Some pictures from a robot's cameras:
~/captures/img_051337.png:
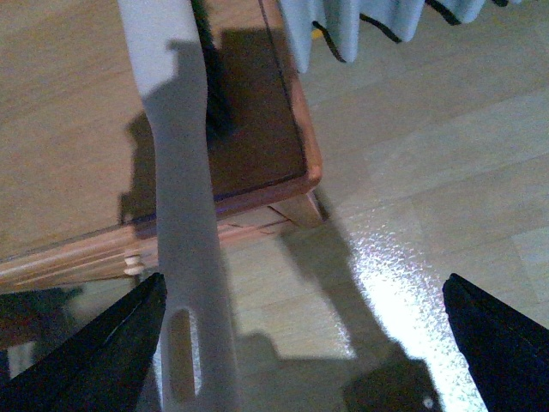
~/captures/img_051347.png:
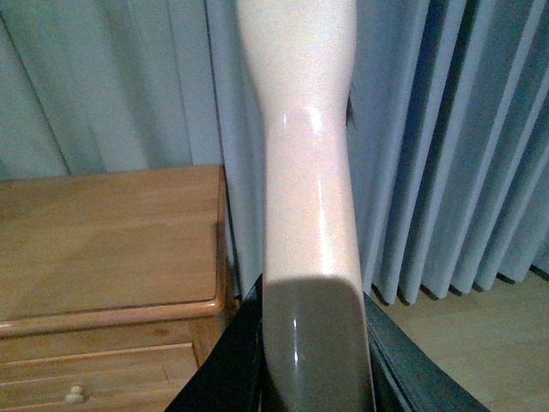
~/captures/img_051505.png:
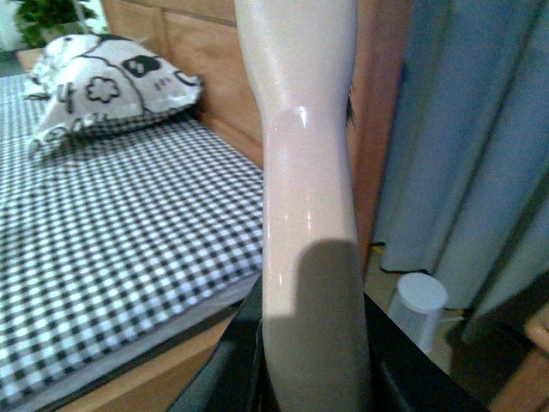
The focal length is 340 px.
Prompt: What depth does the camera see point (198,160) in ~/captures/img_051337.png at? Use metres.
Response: 0.156

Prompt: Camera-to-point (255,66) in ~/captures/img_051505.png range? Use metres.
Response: 0.099

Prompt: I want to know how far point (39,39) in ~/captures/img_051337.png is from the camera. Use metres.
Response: 0.263

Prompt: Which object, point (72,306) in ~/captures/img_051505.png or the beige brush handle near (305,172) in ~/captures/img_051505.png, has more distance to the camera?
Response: point (72,306) in ~/captures/img_051505.png

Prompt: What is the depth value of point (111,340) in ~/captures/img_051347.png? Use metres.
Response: 0.484

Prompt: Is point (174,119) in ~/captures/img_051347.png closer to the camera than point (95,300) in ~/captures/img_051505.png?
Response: No.

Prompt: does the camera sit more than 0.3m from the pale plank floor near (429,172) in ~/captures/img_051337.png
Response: Yes.

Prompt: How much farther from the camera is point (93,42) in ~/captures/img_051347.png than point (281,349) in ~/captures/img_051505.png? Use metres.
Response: 0.574

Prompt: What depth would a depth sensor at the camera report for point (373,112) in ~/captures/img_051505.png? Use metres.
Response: 0.456

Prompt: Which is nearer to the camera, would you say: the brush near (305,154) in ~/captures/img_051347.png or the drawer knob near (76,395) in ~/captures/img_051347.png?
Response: brush

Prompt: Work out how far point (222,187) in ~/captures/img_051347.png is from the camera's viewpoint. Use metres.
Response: 0.740

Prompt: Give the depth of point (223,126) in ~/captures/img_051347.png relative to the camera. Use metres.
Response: 0.729

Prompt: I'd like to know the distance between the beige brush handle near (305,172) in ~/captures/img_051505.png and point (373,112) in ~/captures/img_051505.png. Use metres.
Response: 0.412

